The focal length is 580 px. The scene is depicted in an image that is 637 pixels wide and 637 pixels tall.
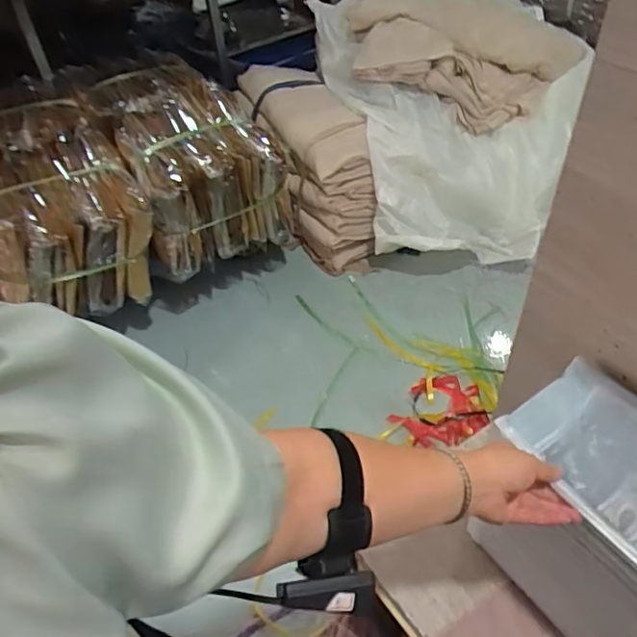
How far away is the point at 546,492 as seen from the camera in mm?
566

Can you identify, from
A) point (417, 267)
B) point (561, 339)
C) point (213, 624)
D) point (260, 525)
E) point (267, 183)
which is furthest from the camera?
point (417, 267)

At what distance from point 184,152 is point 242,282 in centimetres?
43.8

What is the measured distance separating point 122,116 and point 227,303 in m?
0.555

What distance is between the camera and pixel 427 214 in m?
1.487

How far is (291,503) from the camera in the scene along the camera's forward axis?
15.39 inches

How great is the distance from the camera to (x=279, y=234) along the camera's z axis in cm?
152.5

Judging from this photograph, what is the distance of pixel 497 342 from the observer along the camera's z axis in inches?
55.73

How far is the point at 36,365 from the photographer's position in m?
0.201

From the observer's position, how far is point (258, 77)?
203.9 centimetres

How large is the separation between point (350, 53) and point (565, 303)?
4.510ft

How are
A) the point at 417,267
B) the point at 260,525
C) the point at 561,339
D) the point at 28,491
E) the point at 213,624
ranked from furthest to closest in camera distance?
the point at 417,267 > the point at 213,624 > the point at 561,339 > the point at 260,525 > the point at 28,491

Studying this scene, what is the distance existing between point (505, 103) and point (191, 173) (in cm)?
90.7

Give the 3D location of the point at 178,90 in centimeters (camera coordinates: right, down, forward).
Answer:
(-37.9, -61.7, 156.0)

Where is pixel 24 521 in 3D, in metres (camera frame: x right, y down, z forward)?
(-0.096, 0.066, 0.188)

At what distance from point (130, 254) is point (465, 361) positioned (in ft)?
2.632

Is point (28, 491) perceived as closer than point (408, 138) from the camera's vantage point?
Yes

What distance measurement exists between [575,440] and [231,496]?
44.5 cm

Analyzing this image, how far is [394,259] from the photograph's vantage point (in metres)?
1.606

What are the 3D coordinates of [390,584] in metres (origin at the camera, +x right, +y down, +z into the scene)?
(0.094, 0.348, 0.754)

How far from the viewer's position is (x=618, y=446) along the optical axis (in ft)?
1.927

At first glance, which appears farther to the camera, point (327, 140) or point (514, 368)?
point (327, 140)

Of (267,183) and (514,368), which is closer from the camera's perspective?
(514,368)
